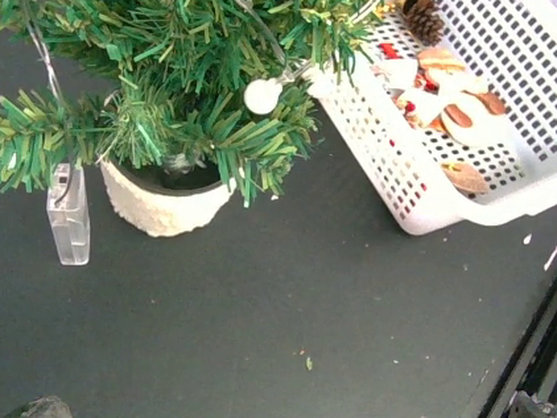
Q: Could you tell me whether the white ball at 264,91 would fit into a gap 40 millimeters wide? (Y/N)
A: Y
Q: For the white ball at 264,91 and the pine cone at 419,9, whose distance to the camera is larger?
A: The pine cone, by depth.
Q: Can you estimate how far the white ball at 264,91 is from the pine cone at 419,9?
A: 407 millimeters or so.
